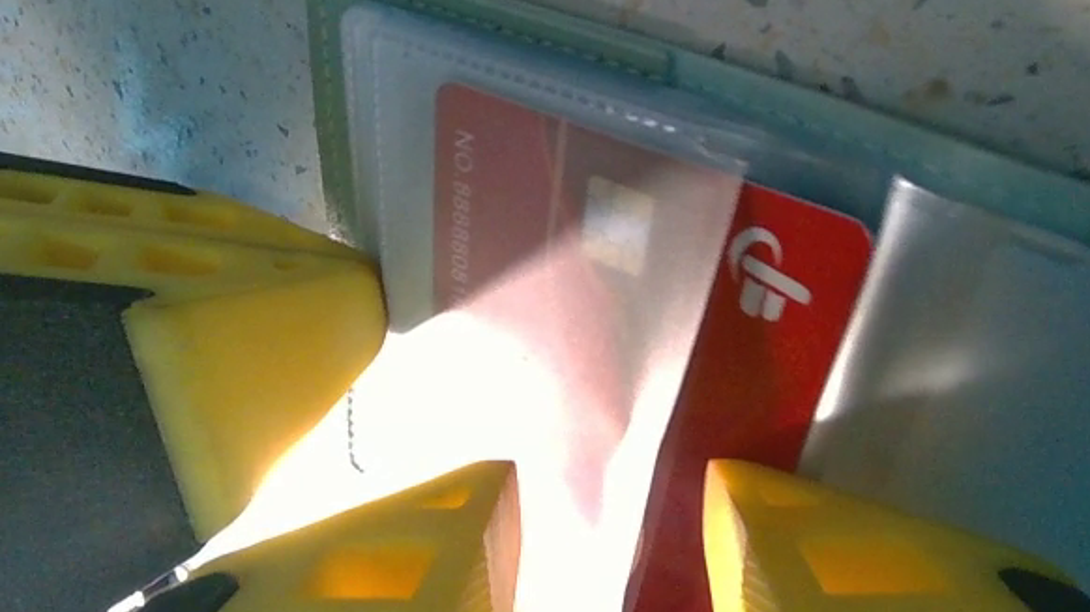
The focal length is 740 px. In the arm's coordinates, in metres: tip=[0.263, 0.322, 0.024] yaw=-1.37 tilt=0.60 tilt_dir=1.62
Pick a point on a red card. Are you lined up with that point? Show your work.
Red card: pixel (768, 349)
Going straight down, the gripper lands at: (643, 464)
Error right in the image ~ 0.016 m
Error up in the image ~ 0.024 m
Image right, in the arm's axes = (cos(yaw), sin(yaw)) = (cos(-1.37), sin(-1.37)) = (0.199, -0.980)
Image up, in the arm's axes = (-sin(yaw), cos(yaw)) = (0.980, 0.199)
Move = error right * image right + error up * image up = 0.016 * (0.199, -0.980) + 0.024 * (0.980, 0.199) = (0.027, -0.011) m
Target = tip + move = (0.263, 0.322) + (0.027, -0.011) = (0.290, 0.311) m
Distance to move = sqrt(0.027**2 + (-0.011)**2) = 0.029 m
Lined up (within 0.02 m)? 0.029 >= 0.02, so no
